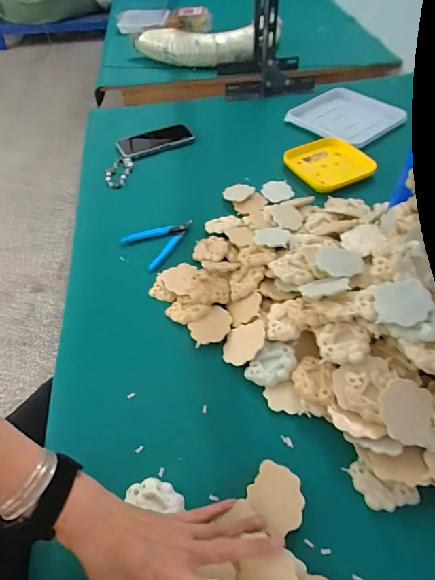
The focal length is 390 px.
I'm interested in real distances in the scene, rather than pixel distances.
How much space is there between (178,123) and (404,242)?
0.642 m

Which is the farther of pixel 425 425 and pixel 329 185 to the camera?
pixel 329 185

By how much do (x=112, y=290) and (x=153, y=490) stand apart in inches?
11.79

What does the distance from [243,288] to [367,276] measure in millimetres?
166

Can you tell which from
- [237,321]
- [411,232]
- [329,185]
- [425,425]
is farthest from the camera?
[329,185]

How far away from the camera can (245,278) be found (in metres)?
0.567

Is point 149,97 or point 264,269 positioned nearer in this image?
point 264,269

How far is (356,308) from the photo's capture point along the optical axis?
45.0 cm

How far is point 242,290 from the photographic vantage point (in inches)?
22.05

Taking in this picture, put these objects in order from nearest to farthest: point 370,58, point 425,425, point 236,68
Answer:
point 425,425
point 236,68
point 370,58

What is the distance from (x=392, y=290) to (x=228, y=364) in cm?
21.9

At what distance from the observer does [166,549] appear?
335 mm

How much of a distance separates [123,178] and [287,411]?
0.567 metres

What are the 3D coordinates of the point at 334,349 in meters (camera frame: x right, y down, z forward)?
(0.134, 0.068, 0.449)

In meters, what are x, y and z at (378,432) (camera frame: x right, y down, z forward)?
(0.169, 0.150, 0.411)

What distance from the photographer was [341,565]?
373mm

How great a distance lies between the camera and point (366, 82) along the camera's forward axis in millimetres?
1076

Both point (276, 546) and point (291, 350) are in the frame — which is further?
point (291, 350)

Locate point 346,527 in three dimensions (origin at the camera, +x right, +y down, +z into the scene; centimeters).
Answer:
(13.1, 24.0, 39.5)

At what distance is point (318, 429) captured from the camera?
45.5cm

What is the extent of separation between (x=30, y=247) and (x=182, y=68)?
1.047 metres

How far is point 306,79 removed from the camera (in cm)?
104.9

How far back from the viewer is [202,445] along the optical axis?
17.75 inches
